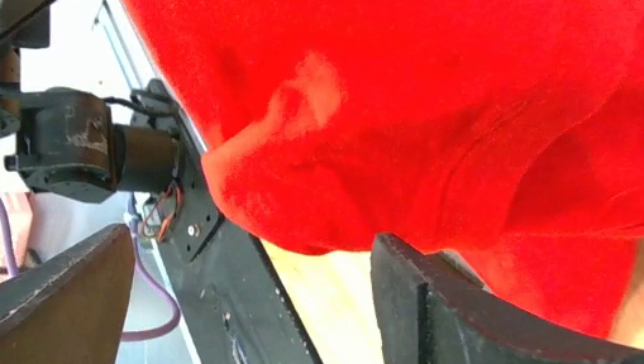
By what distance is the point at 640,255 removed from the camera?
0.246 m

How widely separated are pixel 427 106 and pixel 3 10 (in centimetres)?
13.1

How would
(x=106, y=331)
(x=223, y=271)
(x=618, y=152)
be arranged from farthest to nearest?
1. (x=223, y=271)
2. (x=618, y=152)
3. (x=106, y=331)

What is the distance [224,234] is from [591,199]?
0.318 metres

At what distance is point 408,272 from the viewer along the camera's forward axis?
0.110 m

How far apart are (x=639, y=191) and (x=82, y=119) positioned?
0.376 metres

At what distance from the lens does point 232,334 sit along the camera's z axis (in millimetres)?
439

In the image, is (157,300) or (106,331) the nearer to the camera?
(106,331)

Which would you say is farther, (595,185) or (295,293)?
(295,293)

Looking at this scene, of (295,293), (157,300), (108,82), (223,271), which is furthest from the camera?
(108,82)

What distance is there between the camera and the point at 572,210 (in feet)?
0.633

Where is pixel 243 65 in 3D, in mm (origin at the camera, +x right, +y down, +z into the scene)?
(-20, -29, 134)

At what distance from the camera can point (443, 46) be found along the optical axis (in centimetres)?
14.1

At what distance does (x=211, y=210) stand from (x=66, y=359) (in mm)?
367

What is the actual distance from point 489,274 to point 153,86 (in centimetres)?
40.7

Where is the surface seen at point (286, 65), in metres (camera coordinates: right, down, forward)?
(-0.009, -0.030, 0.136)

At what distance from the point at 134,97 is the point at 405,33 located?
485 millimetres

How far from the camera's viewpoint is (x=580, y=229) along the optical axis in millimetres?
200

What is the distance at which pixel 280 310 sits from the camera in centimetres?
40.3

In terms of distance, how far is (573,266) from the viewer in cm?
24.4

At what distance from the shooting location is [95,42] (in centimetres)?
69.4

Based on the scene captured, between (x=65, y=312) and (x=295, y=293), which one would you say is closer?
(x=65, y=312)

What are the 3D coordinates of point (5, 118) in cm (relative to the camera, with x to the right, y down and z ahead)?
(-18.3, -3.7, 29.6)
